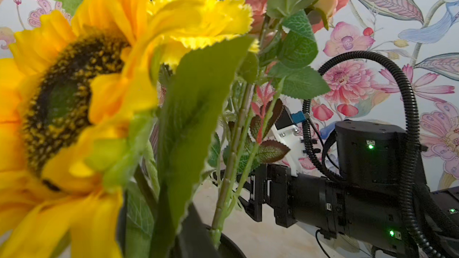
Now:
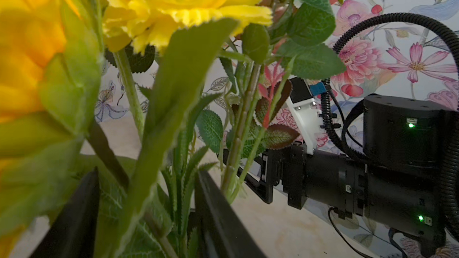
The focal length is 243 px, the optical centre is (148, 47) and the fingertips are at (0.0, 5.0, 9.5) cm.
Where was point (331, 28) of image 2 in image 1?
[314, 53]
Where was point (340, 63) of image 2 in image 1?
[325, 84]
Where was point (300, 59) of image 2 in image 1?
[289, 80]
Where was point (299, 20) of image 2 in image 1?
[287, 45]
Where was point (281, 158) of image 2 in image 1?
[267, 178]
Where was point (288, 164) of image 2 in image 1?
[274, 184]
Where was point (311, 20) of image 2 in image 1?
[297, 45]
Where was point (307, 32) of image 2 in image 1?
[295, 56]
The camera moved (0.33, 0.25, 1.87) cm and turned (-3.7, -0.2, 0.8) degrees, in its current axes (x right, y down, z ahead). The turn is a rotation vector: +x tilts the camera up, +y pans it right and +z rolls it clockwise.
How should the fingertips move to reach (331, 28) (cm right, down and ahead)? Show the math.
In image 1: (314, 53)
Lens distortion: small
Without the rotation = (314, 53) rotated by (3.7, 0.2, -0.8) degrees = (315, 35)
Parallax in x = 315 - 331 = -16 px
Pixels from centre = 315 - 148 = 167 px
Depth = (focal length * move right - pixels from centre * move ahead) / parallax = (243 * 0.33 - 167 * 1.87) / (-16) = (80.19 - 312.29) / (-16) = -232.1 / (-16) = 14.5 cm
Right of the camera = (x - centre x) * depth / focal length = (331 - 148) * 14.5 / 243 = 10.9 cm
Down from the camera = (y - centre y) * depth / focal length = (28 - 47) * 14.5 / 243 = -1.1 cm
From the fingertips = (right, down, depth) - fingertips = (10.9, -1.1, 14.5) - (0.0, 5.0, 9.5) = (10.9, -6.1, 5.0) cm
Is that point where the fingertips would close? no
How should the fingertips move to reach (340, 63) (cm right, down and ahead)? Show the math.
In image 1: (325, 84)
Lens distortion: small
Without the rotation = (325, 84) rotated by (3.7, 0.2, -0.8) degrees = (325, 66)
Parallax in x = 325 - 340 = -15 px
Pixels from centre = 325 - 148 = 177 px
Depth = (focal length * move right - pixels from centre * move ahead) / parallax = (243 * 0.33 - 177 * 1.87) / (-15) = (80.19 - 330.99) / (-15) = -250.8 / (-15) = 16.7 cm
Right of the camera = (x - centre x) * depth / focal length = (340 - 148) * 16.7 / 243 = 13.2 cm
Down from the camera = (y - centre y) * depth / focal length = (63 - 47) * 16.7 / 243 = 1.1 cm
From the fingertips = (right, down, depth) - fingertips = (13.2, 1.1, 16.7) - (0.0, 5.0, 9.5) = (13.2, -3.9, 7.2) cm
Is that point where the fingertips would close? no
